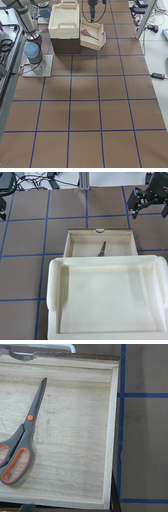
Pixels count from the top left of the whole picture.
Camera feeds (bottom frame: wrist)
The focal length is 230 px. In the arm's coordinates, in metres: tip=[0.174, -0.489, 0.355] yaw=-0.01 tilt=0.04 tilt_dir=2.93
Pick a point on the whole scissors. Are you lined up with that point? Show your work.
Whole scissors: at (19, 444)
Going straight down, the gripper lands at: (101, 441)
Offset right in the image ≈ -0.144 m
Offset up in the image ≈ 0.000 m
Image right, in the arm's axes = (cos(yaw), sin(yaw)) = (cos(-0.01), sin(-0.01)) = (1.000, -0.010)
Image up, in the arm's axes = (-sin(yaw), cos(yaw)) = (0.010, 1.000)
Move = offset right * image right + offset up * image up = -0.144 * (1.000, -0.010) + 0.000 * (0.010, 1.000) = (-0.144, 0.001) m
New position = tip + move = (0.174, -0.489) + (-0.144, 0.001) = (0.030, -0.488) m
Distance to move = sqrt((-0.144)^2 + 0.001^2) = 0.144 m
Lined up (within 0.02 m)? 0.144 >= 0.02, so no
